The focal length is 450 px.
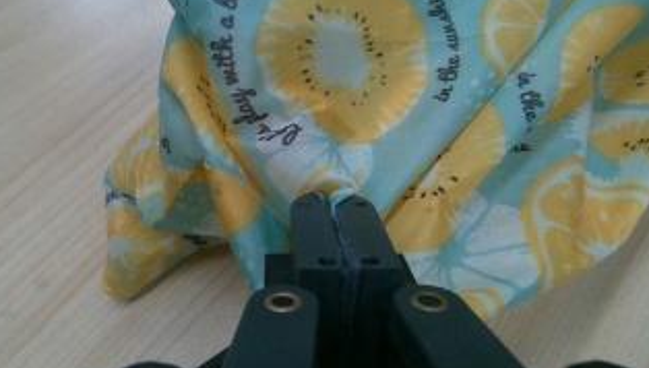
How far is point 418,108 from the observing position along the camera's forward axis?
13.7 centimetres

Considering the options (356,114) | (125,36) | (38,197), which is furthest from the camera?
(125,36)

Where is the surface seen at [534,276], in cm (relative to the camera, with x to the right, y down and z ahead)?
(5.6, 2.5, 12.6)

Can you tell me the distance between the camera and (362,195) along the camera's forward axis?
0.118 m

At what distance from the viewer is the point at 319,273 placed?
7.7 cm

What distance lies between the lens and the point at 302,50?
0.416 ft

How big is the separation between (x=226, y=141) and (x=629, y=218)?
12.6cm

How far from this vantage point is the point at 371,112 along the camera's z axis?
13.4 centimetres

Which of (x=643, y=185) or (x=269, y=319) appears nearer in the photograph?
(x=269, y=319)

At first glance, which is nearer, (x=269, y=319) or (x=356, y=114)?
(x=269, y=319)

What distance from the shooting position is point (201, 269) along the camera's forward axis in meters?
0.170

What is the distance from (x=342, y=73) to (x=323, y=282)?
0.246 feet

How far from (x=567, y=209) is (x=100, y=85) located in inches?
8.90

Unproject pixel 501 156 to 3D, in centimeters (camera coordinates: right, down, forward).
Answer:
(5.2, -0.8, 13.9)

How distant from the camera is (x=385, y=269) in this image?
3.06 inches

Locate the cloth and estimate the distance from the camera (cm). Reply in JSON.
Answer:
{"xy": [420, 89], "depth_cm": 13.8}

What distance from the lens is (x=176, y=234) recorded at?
154mm

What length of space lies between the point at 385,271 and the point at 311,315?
0.017 meters
